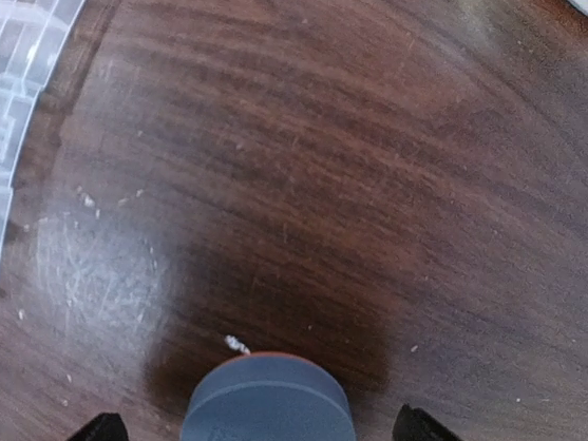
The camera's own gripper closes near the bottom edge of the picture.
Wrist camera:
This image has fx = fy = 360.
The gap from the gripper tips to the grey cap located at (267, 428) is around 0.3 inches.
